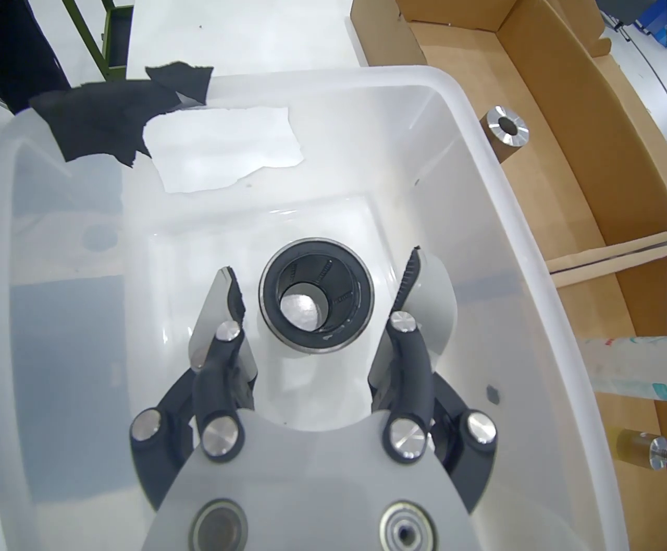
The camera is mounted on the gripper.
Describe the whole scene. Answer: A grey and black gripper reaches into a translucent plastic bin, with its open jaws on either side of a round, dark-lined tube. Torn black and white pieces are stuck near the bin's far edge. To the right is an open cardboard box with a few cylindrical items in or beside it.
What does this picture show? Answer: A two-jawed gripper is held open over a round, dark-lined tube inside a translucent plastic bin.
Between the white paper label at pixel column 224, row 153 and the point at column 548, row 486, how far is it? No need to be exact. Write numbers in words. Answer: two hundred twenty-one millimetres
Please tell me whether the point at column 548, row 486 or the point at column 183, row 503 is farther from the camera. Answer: the point at column 548, row 486
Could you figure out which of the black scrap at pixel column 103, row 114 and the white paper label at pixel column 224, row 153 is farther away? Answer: the white paper label
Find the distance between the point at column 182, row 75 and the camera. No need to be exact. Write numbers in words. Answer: ninety millimetres
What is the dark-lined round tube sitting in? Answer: a translucent plastic bin
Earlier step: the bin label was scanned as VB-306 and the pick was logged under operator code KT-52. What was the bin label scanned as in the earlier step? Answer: The bin label was scanned as VB-306.
